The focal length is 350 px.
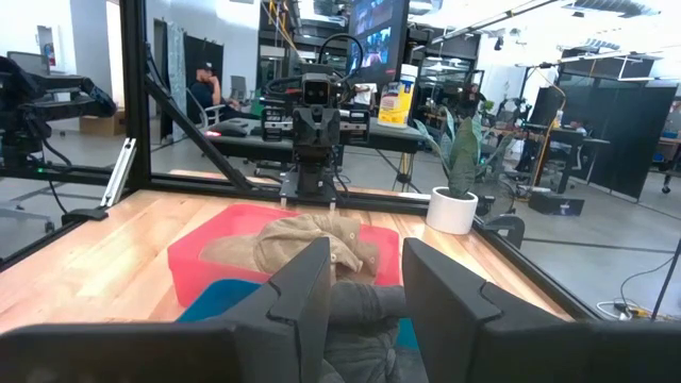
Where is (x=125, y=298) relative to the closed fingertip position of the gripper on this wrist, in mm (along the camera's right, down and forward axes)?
(-255, 101, 283)

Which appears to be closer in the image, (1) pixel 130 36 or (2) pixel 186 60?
(1) pixel 130 36

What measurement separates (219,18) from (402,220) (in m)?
5.131

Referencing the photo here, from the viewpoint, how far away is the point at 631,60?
4.353 meters

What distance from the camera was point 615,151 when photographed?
444.3cm

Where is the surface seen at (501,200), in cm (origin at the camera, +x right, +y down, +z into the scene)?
(146.4, 5.3, 306.2)

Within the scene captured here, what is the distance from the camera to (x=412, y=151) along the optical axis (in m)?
1.106

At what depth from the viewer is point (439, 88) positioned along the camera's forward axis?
16.434ft

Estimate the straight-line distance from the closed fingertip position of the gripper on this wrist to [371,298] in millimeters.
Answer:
152

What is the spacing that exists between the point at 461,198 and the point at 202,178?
574 mm

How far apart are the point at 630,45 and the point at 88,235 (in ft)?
19.569

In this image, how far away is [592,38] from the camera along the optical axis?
4.473 meters

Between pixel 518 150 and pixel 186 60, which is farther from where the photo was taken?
pixel 186 60

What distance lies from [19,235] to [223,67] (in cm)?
367.4

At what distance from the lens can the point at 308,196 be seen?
2.475 feet

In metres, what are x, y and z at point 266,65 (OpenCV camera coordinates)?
(-1.030, -1.872, 4.976)

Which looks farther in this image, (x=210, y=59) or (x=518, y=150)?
(x=210, y=59)

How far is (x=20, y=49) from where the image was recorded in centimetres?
426.7

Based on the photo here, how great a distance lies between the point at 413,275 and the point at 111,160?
164.64 inches

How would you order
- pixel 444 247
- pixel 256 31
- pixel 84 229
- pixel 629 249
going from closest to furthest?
pixel 84 229
pixel 444 247
pixel 629 249
pixel 256 31

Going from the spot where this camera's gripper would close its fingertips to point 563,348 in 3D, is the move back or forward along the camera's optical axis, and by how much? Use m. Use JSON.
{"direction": "back", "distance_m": 0.066}

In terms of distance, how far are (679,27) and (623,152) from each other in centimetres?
153.4

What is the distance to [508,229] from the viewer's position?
0.714m

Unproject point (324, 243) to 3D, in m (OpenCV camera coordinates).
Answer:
(-0.004, 0.014, 0.097)

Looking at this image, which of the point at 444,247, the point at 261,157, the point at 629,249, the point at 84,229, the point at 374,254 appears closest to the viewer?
the point at 374,254

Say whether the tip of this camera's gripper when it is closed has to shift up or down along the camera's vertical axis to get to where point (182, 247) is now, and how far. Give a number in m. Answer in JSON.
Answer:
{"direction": "down", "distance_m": 0.042}

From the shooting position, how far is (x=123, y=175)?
67.2 centimetres
